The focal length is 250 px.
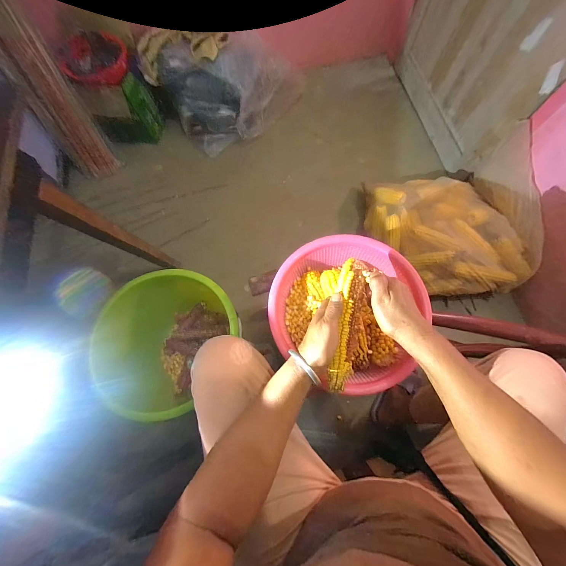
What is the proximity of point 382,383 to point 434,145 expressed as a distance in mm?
1219

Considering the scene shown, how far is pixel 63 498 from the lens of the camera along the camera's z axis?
0.486 metres

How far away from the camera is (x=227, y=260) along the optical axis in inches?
39.78

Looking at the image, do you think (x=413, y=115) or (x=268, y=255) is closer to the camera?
(x=268, y=255)

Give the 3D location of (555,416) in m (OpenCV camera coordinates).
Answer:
(0.433, 0.212, 0.391)

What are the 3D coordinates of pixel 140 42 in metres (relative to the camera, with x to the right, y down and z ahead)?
(-0.591, -0.995, 1.020)

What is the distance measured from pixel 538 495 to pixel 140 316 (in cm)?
82.2

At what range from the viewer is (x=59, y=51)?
0.962 meters

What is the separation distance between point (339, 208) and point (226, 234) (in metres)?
0.502

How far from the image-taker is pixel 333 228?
105.7 centimetres

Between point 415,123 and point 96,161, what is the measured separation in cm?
152.5

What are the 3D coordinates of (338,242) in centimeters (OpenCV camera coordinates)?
(11.1, -8.1, 49.4)

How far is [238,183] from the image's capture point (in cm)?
112.1

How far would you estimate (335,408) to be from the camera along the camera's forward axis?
81.5 centimetres

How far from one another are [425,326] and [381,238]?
62.2cm

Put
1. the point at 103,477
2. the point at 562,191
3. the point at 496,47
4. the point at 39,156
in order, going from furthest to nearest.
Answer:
the point at 39,156 → the point at 496,47 → the point at 562,191 → the point at 103,477

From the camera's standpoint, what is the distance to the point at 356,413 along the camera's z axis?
807 mm

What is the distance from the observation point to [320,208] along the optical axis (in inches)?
43.00

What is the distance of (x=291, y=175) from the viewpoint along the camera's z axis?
1126 mm

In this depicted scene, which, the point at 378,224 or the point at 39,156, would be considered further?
the point at 39,156

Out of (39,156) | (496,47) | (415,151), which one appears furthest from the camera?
(415,151)

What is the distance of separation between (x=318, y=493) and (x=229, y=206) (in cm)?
100.1
